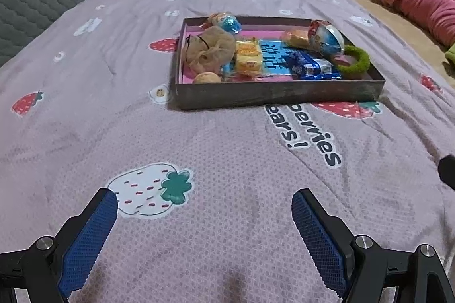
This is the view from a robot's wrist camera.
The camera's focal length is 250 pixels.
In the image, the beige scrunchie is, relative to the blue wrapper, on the left.
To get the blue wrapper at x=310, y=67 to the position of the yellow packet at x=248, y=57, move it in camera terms 86 mm to the left, 14 mm up and 18 mm forward.
